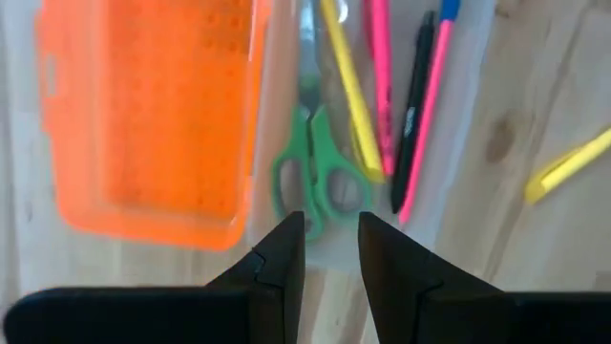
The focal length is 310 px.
<question>Determine if the end effector, advanced 20 centimeters along its pointing direction, would still be short of the pink marker at (431, 90). Write 1 for yes and 0 for no.</question>
<answer>0</answer>
<question>How far apart sideways are the gripper tips and the black pen at (427, 29), and in what direction (centimeters)? Tell me briefly.</question>
<answer>Around 7.0 centimeters right.</answer>
<question>Tell me how far into the scene the blue cap at (449, 13) sits, measured from the camera. Give it in centimeters. Tell me briefly.</question>
<answer>Roughly 20.3 centimeters from the viewpoint.</answer>
<question>Right or left: which way to slide the gripper toward the blue cap at (449, 13)? Tell me briefly.</question>
<answer>Right, as far as I can tell.</answer>
<question>The pink marker at (431, 90) — how much sideways and how much up or down to line up (centimeters)? Tell me briefly.</question>
<answer>Go 7.8 centimeters right and 3.7 centimeters up.</answer>
<question>In the left-right direction, how far is the green-handled scissors at (310, 151) from the fingers (centimeters)? Tell me briefly.</question>
<answer>0.8 centimeters left to line up with the green-handled scissors at (310, 151).</answer>
